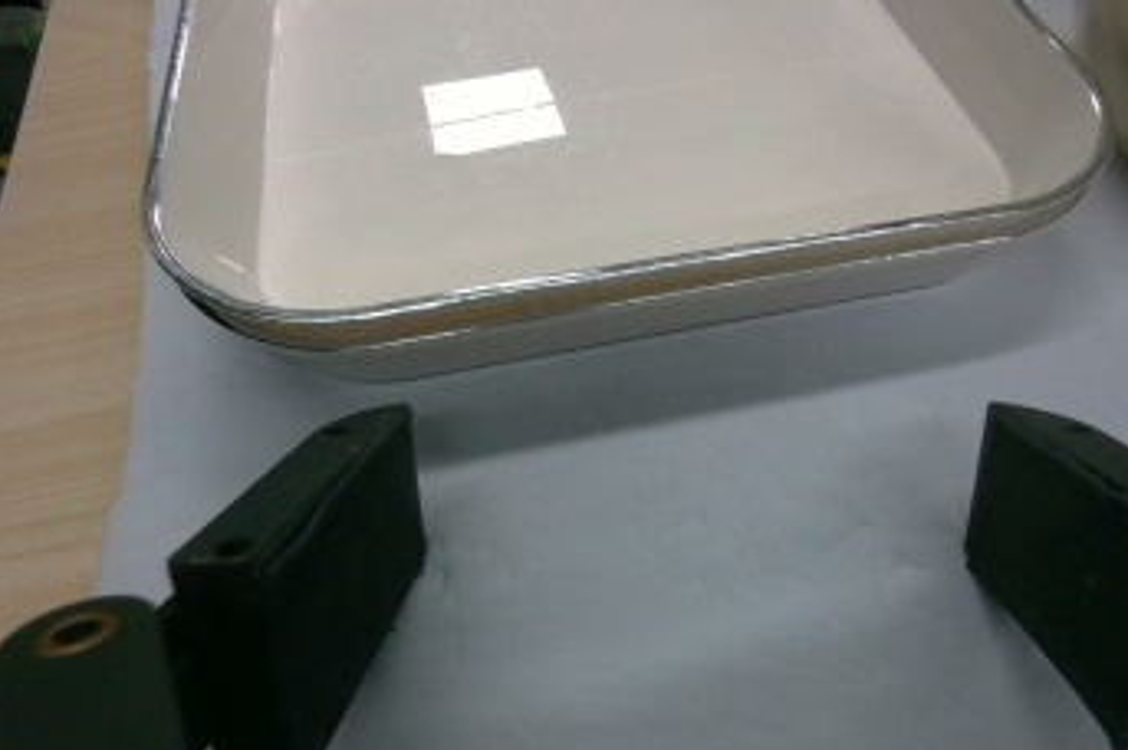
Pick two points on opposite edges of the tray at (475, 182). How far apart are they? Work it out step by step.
Real size: about 13.7 cm
Edge pixels: (149, 189), (1083, 189)
Size in the image = 1083 - 149 = 934 px
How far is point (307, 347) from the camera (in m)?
0.091
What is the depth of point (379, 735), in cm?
8.7
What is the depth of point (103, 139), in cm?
17.5
